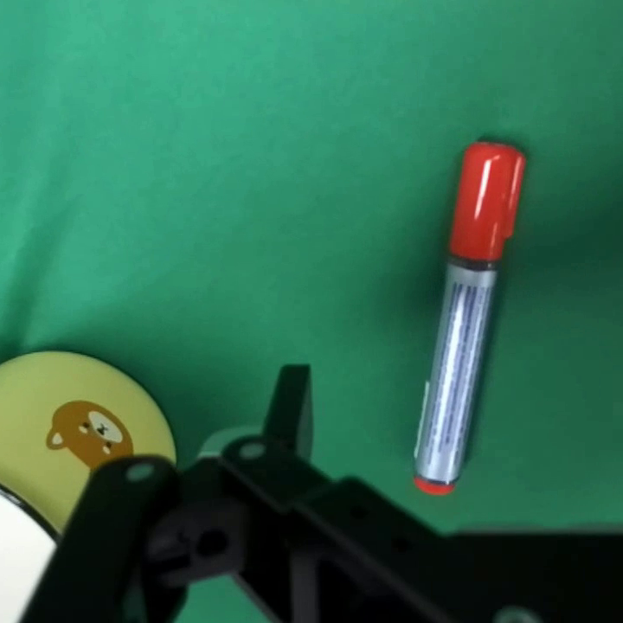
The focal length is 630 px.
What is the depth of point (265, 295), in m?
0.23
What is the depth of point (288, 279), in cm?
23.0
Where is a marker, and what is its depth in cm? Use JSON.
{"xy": [491, 174], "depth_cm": 19.6}
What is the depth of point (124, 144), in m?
0.22
